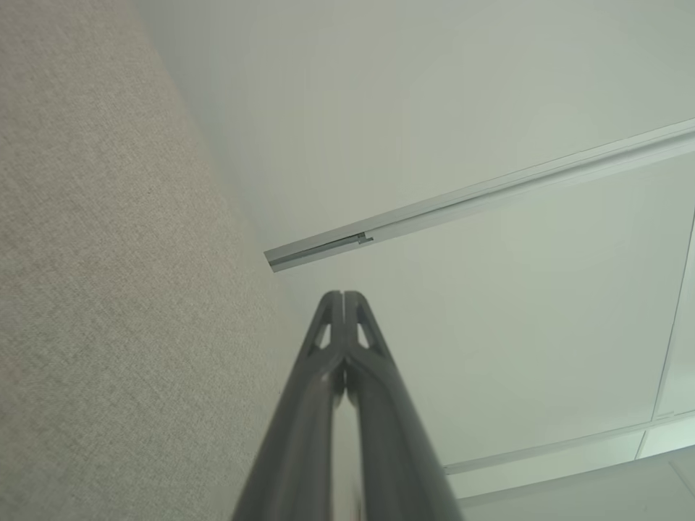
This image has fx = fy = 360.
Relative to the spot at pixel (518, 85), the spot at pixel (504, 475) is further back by 53.0cm.
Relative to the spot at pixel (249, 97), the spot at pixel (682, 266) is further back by 12.9cm.
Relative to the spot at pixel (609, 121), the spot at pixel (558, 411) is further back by 37.2cm.
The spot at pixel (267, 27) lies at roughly 61.0cm from the camera.
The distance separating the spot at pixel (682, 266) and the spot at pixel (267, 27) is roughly 102.1cm.
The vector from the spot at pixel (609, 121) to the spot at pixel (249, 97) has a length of 67.0cm.
